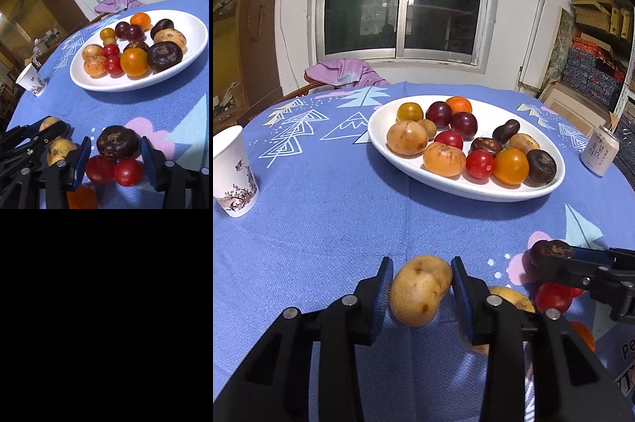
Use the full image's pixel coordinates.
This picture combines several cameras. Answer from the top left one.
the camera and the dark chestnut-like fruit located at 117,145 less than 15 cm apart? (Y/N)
Y
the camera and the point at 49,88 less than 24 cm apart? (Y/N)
N
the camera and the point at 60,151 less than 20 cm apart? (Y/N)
Y
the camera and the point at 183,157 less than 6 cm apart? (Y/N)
N
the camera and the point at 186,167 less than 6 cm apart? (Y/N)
N
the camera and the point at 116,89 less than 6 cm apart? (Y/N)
N
